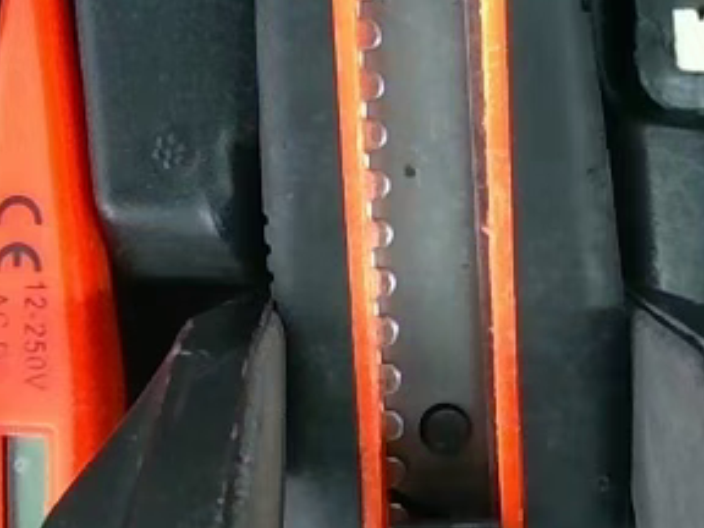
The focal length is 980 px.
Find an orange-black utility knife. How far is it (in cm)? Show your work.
Position in the image: (446, 265)
Opposite edges: (273, 251), (615, 246)
Apparent span = √((615 - 273)² + (251 - 246)²) = 342 px
Physical span ≈ 3.6 cm
Depth = focal length × physical span / apparent span = 980 × 3.6 / 342 = 10.3 cm
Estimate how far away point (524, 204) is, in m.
0.10
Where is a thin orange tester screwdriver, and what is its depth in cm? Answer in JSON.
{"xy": [37, 389], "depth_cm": 9.3}
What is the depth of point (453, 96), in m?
0.10
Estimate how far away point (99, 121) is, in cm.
9.5
